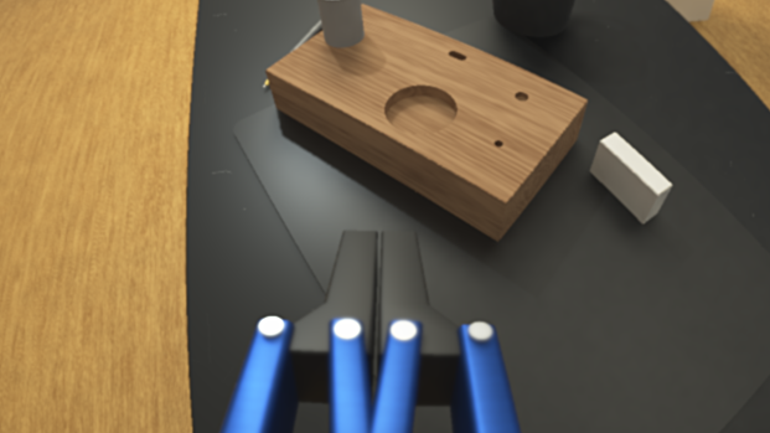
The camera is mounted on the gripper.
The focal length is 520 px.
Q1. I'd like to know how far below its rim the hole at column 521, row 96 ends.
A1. 0.4 cm

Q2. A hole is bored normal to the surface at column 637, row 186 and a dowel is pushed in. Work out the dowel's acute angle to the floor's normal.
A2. 89 deg

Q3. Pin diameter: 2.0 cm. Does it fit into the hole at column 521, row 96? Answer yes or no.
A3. No

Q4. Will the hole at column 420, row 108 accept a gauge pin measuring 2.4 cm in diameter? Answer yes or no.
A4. Yes

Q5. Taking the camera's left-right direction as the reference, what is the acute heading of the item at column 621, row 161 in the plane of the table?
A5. 59 deg

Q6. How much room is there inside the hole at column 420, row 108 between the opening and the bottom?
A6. 1.0 cm

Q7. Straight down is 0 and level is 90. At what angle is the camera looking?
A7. 36 deg

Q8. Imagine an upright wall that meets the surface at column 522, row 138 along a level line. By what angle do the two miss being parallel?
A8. 90 deg

